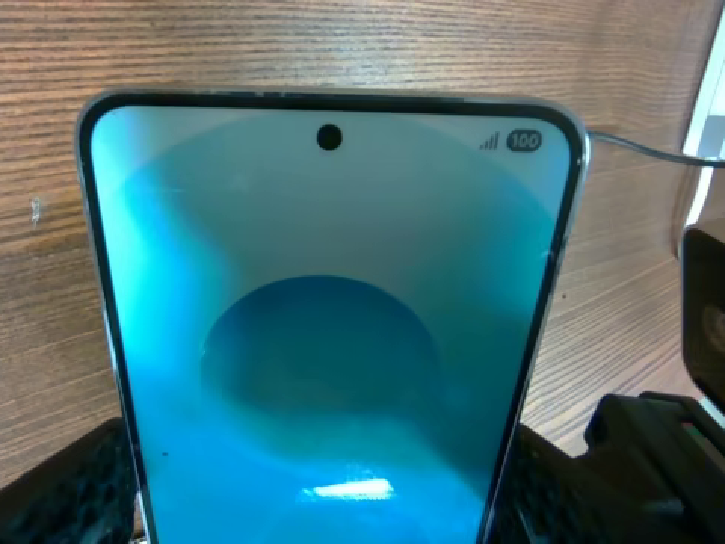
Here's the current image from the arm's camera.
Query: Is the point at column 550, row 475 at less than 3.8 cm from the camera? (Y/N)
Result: N.
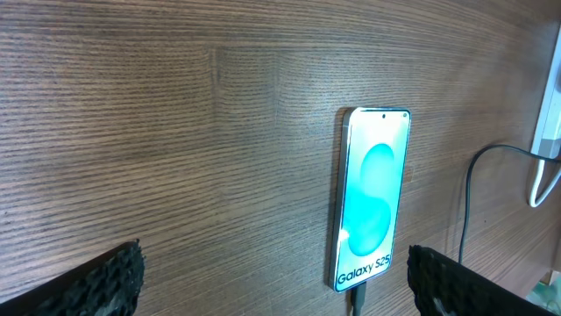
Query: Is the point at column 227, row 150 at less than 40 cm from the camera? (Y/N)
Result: Y.
